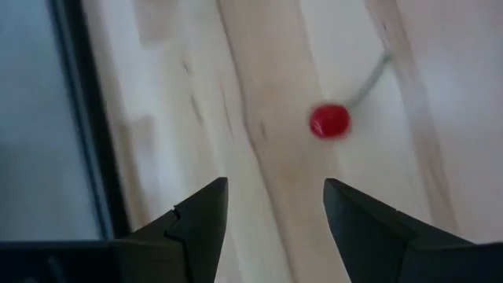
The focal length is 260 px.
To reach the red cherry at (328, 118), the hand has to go right.
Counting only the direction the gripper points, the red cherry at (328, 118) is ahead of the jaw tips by 4.7 cm.
